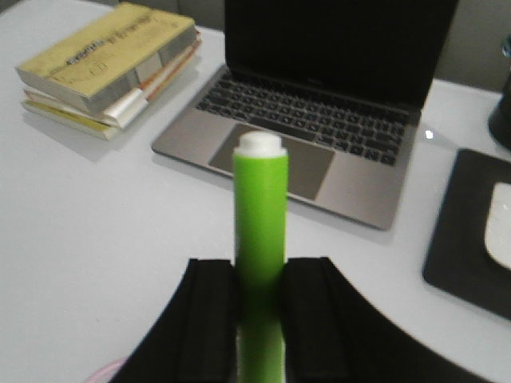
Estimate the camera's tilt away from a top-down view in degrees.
40°
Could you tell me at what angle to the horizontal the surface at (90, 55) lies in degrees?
3°
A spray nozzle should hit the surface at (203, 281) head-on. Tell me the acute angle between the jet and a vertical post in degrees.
29°
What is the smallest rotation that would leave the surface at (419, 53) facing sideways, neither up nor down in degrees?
8°
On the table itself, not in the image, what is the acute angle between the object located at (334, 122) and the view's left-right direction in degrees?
24°
